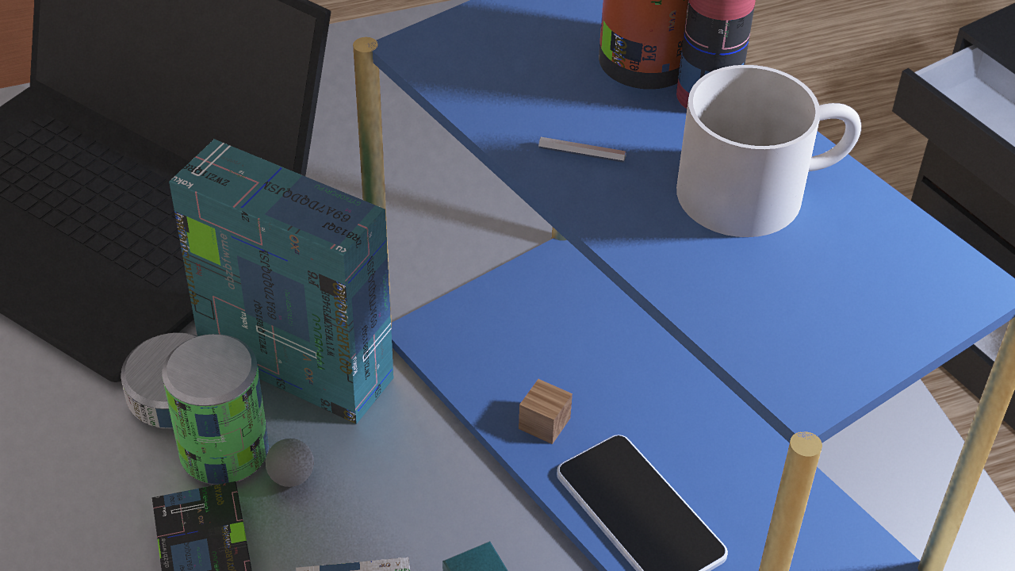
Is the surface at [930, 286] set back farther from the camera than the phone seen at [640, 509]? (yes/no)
No.
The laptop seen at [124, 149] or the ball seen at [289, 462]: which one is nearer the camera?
The ball.
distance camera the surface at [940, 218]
8.1 feet.
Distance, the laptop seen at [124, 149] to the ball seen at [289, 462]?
1.5 feet.
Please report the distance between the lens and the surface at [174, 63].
4.9 feet.
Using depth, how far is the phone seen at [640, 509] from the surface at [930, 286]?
1.1 feet.
